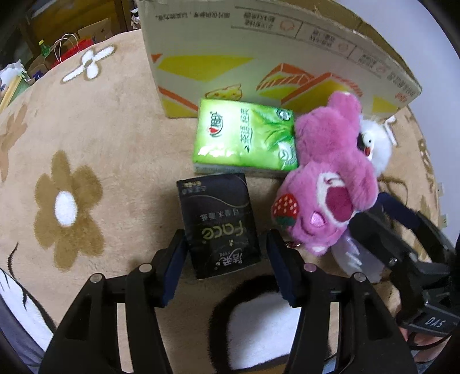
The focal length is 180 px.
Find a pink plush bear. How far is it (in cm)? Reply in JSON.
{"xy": [331, 178], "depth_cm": 8.6}
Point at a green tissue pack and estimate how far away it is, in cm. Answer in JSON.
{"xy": [246, 137], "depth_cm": 11.2}
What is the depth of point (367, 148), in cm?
11.9
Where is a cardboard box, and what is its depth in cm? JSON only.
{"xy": [259, 57], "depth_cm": 8.4}
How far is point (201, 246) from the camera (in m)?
0.102
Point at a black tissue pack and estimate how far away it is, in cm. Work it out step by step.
Position in the image: (220, 223)
Edges: (210, 175), (228, 273)
Apparent size = sqrt((228 - 210)^2 + (273 - 175)^2) = 100 px
Real size: about 6.3 cm
Distance from the camera = focal length * real size / apparent size = 180 * 6.3 / 100 = 11.3 cm
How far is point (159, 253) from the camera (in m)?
0.093
